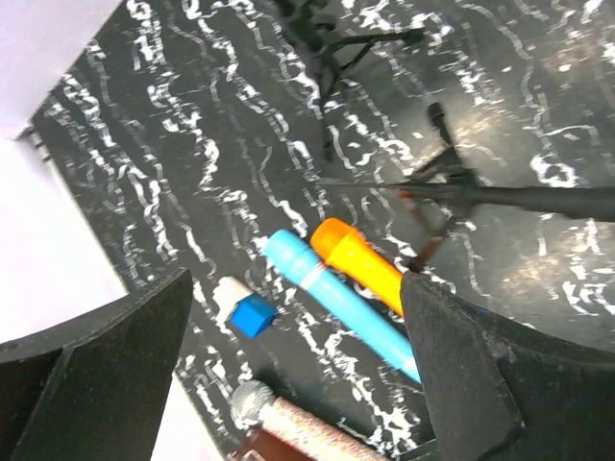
Question: Which one is deeper in the image, the point at (x=452, y=382) or the point at (x=502, y=135)?
Answer: the point at (x=502, y=135)

Question: What distance is the point at (x=405, y=427) from the camera at?
Answer: 0.434m

Question: Does the point at (x=556, y=58) sit beyond the 0.7m mark from the camera? Yes or no?
Answer: no

Question: Between the point at (x=64, y=446) and the point at (x=556, y=58), what's the distance?
Answer: 0.454m

Question: Find the distance between the point at (x=519, y=281) and the camera.
Answer: 0.380m

Question: Quick one: depth of the point at (x=298, y=196)?
Answer: 0.458m

Question: What's the range from the camera to the point at (x=64, y=446)?
Answer: 0.073m

